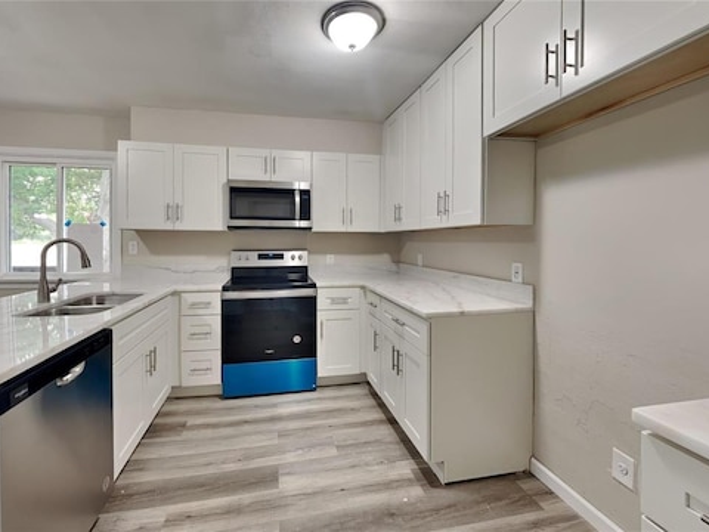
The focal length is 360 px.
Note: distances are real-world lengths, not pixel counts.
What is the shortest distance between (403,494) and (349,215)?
87.8 inches

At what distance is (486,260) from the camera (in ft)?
7.78

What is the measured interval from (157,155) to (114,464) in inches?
90.6

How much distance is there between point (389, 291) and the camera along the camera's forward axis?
248cm

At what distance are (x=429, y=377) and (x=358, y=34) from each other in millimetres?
1783

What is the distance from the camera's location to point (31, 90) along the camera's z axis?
2.60 m

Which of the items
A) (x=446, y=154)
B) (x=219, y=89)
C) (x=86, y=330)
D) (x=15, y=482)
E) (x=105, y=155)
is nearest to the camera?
(x=15, y=482)

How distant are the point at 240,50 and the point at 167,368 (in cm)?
221

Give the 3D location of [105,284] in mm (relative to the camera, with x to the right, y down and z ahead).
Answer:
(-2042, 150, 2753)

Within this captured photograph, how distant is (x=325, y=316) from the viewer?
2979mm

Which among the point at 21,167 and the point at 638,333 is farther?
the point at 21,167

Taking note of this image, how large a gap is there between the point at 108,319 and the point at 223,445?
112cm

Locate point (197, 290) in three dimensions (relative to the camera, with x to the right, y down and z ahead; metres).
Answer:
(-1.25, 0.19, 2.72)

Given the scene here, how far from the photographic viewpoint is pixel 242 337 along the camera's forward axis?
2.76 meters

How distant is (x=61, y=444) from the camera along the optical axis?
1.16 meters

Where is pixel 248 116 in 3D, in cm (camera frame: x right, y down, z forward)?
(-99, -139, 324)

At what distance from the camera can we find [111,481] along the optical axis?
62.1 inches

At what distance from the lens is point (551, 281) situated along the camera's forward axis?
6.15 feet

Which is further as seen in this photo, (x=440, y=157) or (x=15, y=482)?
(x=440, y=157)

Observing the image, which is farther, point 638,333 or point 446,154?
point 446,154

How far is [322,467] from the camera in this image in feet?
6.44

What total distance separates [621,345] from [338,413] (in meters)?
1.75

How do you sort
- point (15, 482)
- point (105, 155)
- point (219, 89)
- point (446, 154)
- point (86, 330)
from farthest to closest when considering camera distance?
point (105, 155) > point (219, 89) > point (446, 154) > point (86, 330) > point (15, 482)
